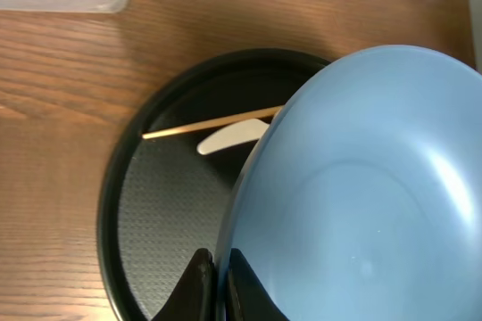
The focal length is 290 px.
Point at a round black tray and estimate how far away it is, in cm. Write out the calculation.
Position in the image: (168, 184)
Endpoints: (107, 292), (255, 49)
Size in the image = √((255 − 107)² + (292 − 49)²) = 285 px
Real size ≈ 27.7 cm
Depth = focal length × real size ÷ size in the image = 290 × 27.7 ÷ 285 = 28.2 cm
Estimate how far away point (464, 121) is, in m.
0.15
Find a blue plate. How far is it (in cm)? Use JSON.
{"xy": [362, 224], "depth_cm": 14.6}
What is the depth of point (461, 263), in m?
0.16
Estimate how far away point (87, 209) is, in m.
0.28
